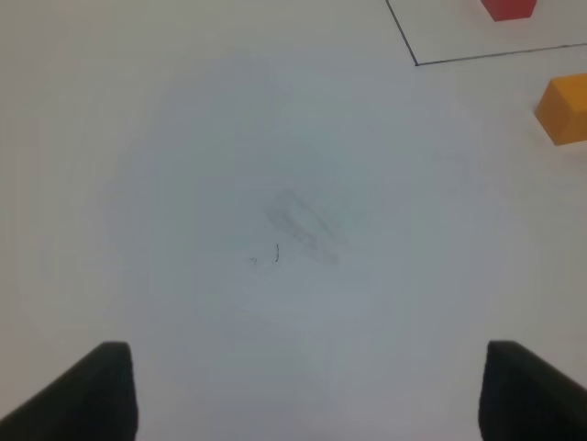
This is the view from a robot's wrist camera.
> Which one is deeper in the image, the surface at (214,198) or the surface at (349,324)?
The surface at (214,198)
> Find the distance between the surface at (518,424) and the camera.
10.6 cm
> Guess how far the surface at (315,265) is from the lens.
40.4 cm
